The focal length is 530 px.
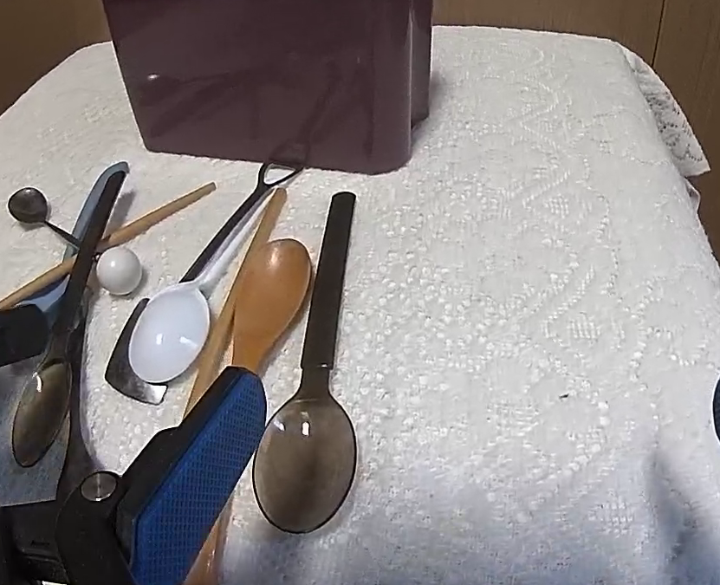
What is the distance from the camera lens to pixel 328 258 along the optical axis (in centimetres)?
22.7

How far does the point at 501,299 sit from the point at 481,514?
89 millimetres

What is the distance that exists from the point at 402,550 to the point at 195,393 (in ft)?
0.294

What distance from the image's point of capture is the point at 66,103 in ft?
1.280

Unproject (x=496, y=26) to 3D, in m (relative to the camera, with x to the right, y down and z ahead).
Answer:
(0.113, -0.233, 0.415)

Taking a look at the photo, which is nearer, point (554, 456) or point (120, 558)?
point (120, 558)

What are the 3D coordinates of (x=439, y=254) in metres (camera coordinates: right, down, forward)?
(0.034, -0.016, 0.228)

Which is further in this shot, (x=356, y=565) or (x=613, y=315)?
(x=613, y=315)

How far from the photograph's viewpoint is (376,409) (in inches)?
7.11

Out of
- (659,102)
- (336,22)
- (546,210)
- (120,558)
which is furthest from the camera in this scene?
(659,102)

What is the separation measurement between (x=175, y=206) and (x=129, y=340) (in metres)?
0.088

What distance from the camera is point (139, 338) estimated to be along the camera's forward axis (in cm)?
20.3

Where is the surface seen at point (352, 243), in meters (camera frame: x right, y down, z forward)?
(-0.004, -0.022, 0.238)

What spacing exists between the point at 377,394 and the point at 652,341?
106mm

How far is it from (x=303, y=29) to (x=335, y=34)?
17 mm

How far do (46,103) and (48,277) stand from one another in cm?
25.9

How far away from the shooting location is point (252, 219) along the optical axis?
0.258m

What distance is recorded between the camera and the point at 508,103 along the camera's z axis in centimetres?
31.3

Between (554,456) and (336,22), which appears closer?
(554,456)

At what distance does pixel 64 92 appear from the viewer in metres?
0.408

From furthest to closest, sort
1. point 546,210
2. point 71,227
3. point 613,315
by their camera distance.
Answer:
point 71,227 → point 546,210 → point 613,315

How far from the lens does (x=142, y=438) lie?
18.1cm

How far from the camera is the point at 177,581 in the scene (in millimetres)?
78
